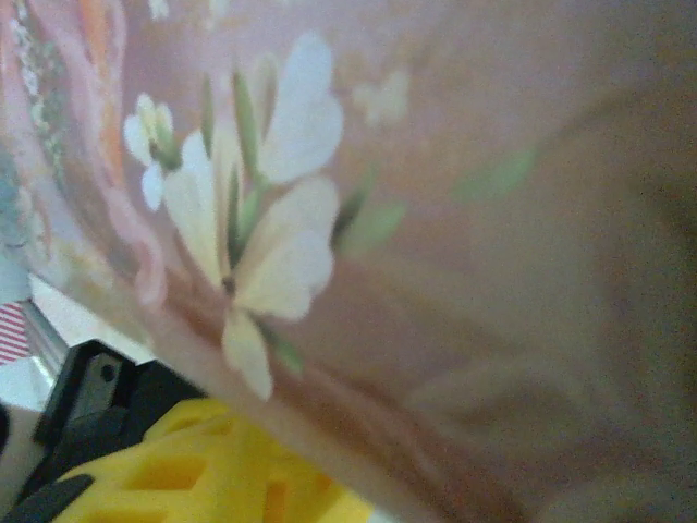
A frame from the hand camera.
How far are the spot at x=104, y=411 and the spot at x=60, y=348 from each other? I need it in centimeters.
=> About 40.9cm
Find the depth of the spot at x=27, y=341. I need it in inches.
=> About 21.9in
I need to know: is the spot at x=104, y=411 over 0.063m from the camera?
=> Yep
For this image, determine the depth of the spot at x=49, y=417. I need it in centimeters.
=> About 12.7cm
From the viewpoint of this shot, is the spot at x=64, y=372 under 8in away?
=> Yep
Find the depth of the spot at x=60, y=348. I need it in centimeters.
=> About 45.3cm
